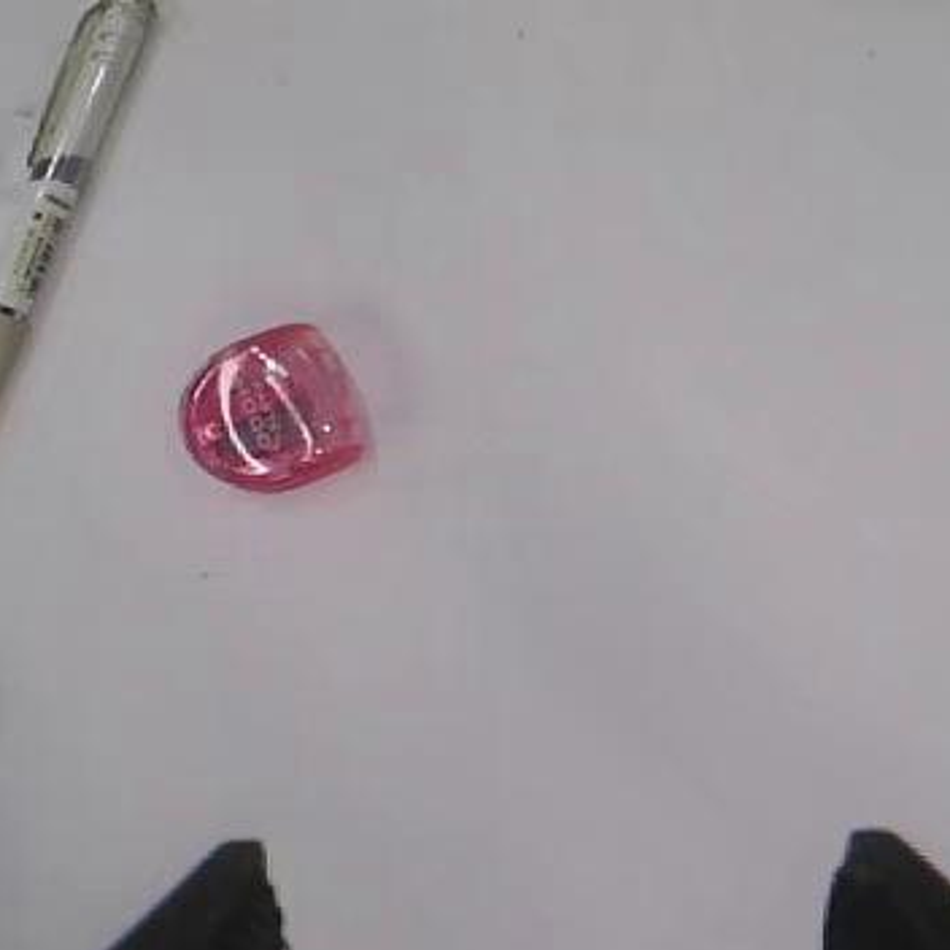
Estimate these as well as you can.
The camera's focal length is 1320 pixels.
teleop here, will the pink pencil sharpener fit between the pads at 7.6 centimetres open?
A: Yes
B: No
Answer: A
What's the range from the camera to the pink pencil sharpener?
A: 100 centimetres
B: 56 centimetres
C: 32 centimetres
Answer: C
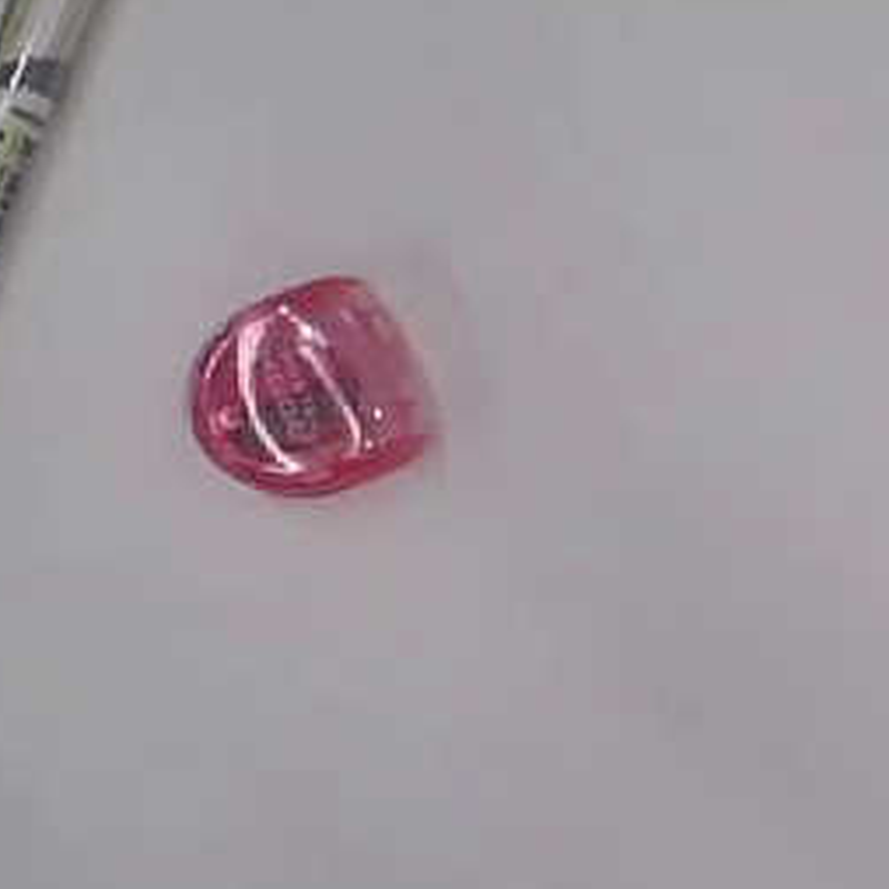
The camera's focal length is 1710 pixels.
What's the range from the camera to the pink pencil sharpener?
A: 95 centimetres
B: 32 centimetres
C: 46 centimetres
D: 66 centimetres
Answer: B
